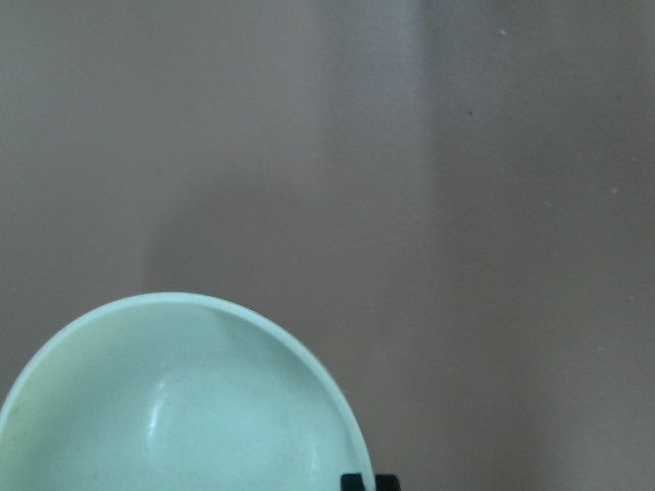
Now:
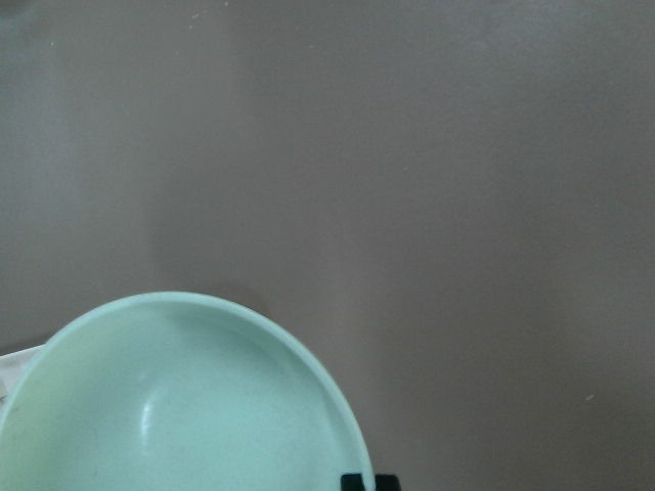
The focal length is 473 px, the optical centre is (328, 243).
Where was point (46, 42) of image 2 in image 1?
out of view
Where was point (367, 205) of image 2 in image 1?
out of view
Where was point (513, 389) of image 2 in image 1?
[3, 338]
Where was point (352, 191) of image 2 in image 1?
out of view
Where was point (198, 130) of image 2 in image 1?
out of view
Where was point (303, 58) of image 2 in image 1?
out of view
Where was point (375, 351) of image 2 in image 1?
out of view
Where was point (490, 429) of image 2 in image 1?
out of view
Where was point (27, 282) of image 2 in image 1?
out of view
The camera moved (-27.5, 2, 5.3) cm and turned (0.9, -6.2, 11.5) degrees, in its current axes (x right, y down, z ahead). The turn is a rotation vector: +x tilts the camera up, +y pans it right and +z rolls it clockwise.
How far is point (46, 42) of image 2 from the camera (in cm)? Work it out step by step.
Same point in image 1: out of view, so can't triangulate
Depth by eye ≈ 40.9 cm
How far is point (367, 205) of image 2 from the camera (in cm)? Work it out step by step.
Same point in image 1: out of view, so can't triangulate
Depth by eye ≈ 31.2 cm
